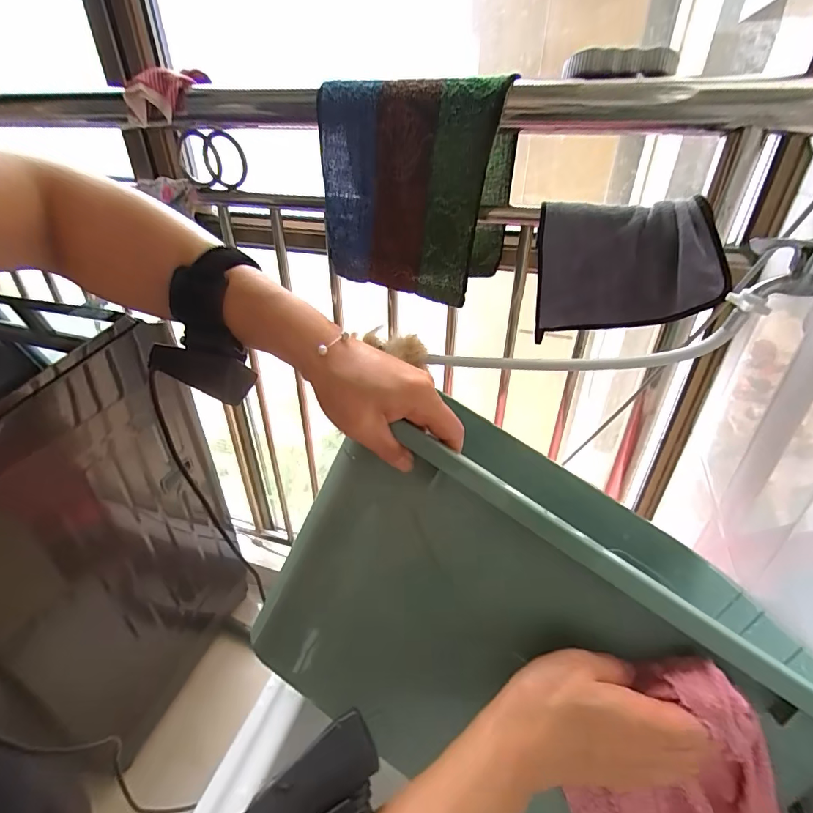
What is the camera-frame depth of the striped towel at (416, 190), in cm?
71.5
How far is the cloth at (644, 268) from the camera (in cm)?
63.9
